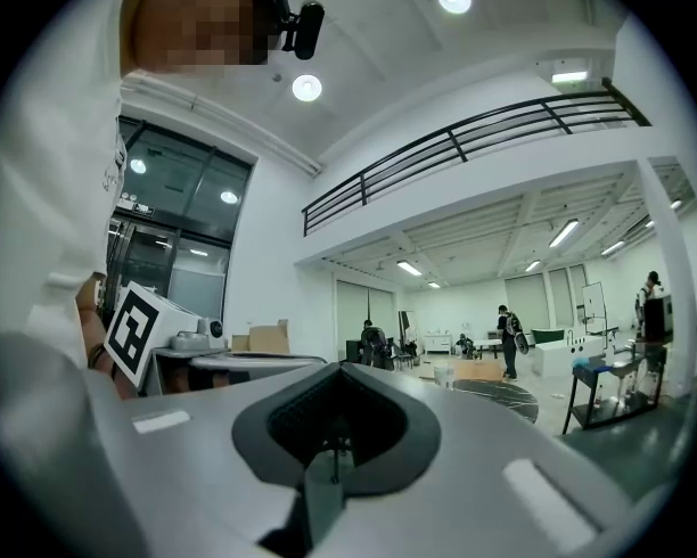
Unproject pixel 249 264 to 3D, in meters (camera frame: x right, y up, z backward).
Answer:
(-1.877, 0.279, -3.023)

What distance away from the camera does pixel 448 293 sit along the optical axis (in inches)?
265.76

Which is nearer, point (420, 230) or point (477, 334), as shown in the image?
point (420, 230)

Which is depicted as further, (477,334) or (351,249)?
(477,334)

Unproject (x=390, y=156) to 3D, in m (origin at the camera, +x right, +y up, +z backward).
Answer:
(0.721, 2.130, -2.602)

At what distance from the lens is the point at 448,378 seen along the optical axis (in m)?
1.005

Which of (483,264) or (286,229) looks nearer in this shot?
(286,229)

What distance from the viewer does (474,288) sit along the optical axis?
6.123 meters

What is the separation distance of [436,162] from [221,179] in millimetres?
4205

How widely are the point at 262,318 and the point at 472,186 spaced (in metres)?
3.820

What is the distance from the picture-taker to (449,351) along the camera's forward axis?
610.5 centimetres

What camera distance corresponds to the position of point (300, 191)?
4.216 meters

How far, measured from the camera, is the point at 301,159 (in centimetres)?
401.6

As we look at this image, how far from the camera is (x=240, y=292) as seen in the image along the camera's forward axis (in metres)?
2.814

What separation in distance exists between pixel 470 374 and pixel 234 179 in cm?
574.4

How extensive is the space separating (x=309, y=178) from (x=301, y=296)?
3413 millimetres

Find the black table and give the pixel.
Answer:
(501, 394)

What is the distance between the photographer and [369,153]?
3223mm
